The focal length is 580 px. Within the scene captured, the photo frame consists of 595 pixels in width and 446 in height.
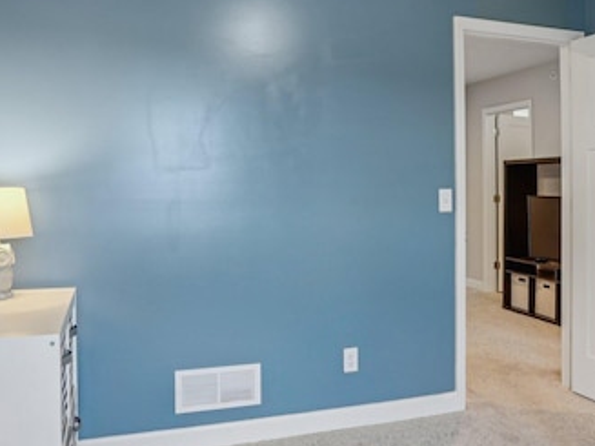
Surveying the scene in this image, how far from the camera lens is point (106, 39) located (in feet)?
8.23

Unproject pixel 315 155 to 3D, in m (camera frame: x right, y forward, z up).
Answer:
(0.09, 2.82, 0.33)

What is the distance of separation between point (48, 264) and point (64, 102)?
692 mm

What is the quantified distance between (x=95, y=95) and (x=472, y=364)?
2872 millimetres

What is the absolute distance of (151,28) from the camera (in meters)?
2.56

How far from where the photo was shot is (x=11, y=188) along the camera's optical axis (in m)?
2.25

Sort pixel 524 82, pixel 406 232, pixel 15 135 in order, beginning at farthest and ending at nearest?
pixel 524 82 > pixel 406 232 > pixel 15 135

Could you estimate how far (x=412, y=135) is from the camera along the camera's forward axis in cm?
297

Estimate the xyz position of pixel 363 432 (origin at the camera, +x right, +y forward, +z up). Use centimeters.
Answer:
(32, 286, -101)

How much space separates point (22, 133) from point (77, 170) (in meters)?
0.26

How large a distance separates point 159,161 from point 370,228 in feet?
3.55

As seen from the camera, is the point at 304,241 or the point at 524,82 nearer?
the point at 304,241

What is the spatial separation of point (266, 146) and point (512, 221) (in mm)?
3727

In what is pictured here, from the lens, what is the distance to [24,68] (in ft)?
7.97

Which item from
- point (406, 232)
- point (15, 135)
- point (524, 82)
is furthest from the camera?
point (524, 82)

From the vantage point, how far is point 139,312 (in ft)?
8.59

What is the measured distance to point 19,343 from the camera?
1.70 meters

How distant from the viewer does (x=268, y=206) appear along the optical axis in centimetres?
276

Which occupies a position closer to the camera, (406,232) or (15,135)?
(15,135)

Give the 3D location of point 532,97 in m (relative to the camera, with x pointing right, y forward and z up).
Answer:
(2.27, 5.46, 1.22)

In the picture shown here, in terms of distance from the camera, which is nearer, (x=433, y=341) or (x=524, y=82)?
(x=433, y=341)

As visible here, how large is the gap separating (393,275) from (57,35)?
6.33 ft

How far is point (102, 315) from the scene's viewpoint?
2.58 m
